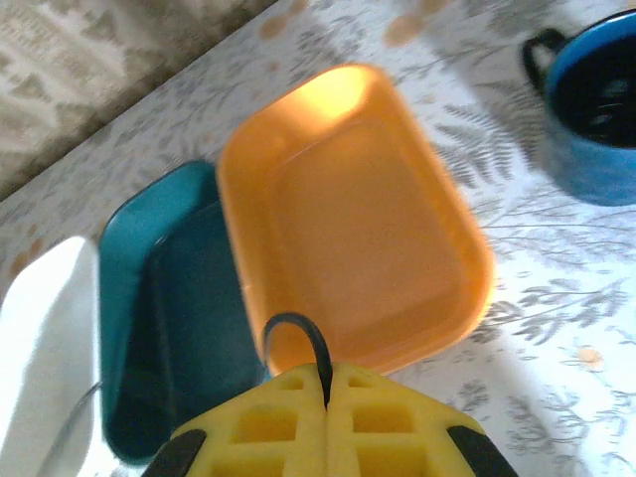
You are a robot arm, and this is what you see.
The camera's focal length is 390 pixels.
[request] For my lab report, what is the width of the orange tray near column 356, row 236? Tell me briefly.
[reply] The orange tray near column 356, row 236: about 6.5 inches.
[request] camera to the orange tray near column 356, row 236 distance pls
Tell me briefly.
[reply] The orange tray near column 356, row 236 sits about 13.1 inches away.
